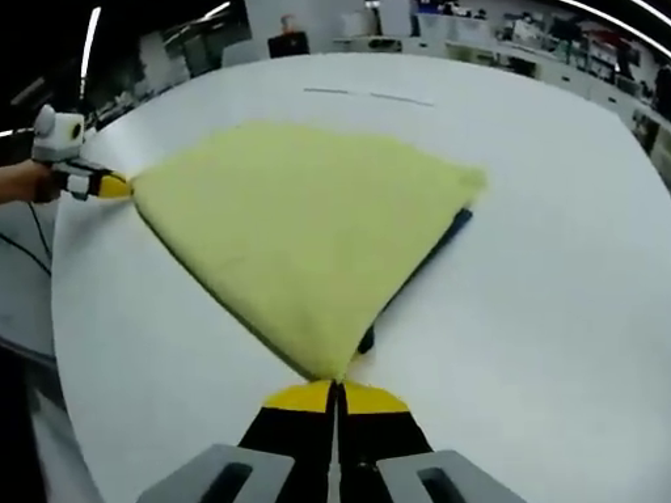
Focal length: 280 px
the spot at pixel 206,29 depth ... 3.454 m.
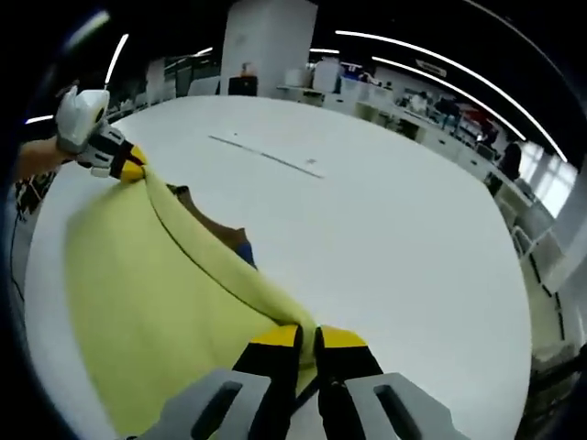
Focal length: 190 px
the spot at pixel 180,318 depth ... 0.108 m.
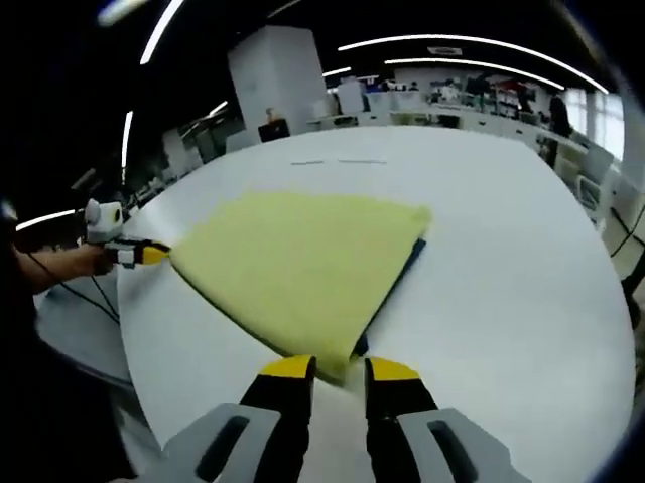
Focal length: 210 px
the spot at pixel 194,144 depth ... 3.961 m.
